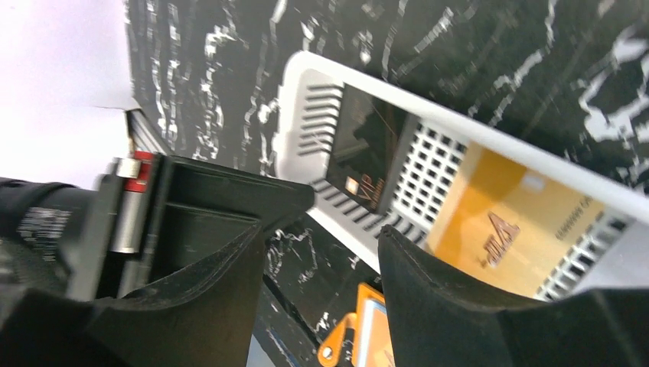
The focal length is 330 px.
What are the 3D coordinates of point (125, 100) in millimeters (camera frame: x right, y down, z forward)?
(-359, -155, 590)

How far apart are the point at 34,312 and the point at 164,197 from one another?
137mm

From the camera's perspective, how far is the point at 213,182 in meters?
0.18

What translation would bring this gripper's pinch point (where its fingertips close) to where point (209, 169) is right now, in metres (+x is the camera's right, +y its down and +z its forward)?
(-0.058, -0.028, 0.023)

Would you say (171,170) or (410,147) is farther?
(410,147)

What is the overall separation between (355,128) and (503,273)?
130 millimetres

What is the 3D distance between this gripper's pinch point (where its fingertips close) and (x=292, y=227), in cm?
19.3

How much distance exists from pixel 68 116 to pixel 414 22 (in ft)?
1.95

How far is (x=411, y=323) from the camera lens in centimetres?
9.3

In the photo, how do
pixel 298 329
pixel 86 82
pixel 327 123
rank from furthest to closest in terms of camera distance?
pixel 86 82 → pixel 298 329 → pixel 327 123

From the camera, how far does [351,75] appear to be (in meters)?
0.18

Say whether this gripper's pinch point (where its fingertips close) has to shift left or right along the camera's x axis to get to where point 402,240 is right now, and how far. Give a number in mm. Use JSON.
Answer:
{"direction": "right", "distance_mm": 30}

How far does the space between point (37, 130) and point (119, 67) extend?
0.16 metres

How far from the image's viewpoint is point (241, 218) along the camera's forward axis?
0.18 metres

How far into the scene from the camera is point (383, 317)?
26.1 cm

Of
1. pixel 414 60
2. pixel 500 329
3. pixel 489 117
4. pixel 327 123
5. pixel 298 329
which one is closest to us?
pixel 500 329

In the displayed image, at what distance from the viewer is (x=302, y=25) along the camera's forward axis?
0.25 metres

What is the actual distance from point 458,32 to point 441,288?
0.15 metres

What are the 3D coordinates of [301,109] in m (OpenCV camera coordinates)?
(-0.016, -0.052, 0.224)

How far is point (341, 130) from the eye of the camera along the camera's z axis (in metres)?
0.24

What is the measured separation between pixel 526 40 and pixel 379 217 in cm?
13.7

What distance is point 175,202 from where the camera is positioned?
0.561 ft

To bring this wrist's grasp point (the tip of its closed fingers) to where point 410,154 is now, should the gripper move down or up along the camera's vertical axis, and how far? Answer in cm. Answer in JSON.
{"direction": "up", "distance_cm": 4.0}

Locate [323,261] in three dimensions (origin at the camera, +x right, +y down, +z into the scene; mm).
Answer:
(-2, 71, 318)

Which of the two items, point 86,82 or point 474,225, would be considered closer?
point 474,225

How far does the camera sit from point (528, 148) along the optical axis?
0.428 ft

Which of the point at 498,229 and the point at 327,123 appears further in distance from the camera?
the point at 327,123
